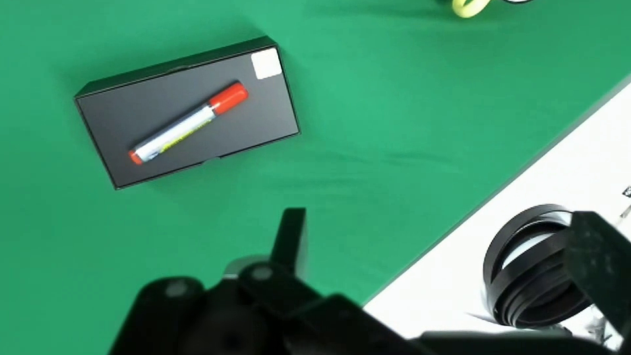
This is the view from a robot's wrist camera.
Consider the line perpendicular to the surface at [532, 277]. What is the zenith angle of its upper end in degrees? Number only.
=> 46
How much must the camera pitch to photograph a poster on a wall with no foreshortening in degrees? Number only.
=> 65
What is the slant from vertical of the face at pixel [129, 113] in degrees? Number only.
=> 86
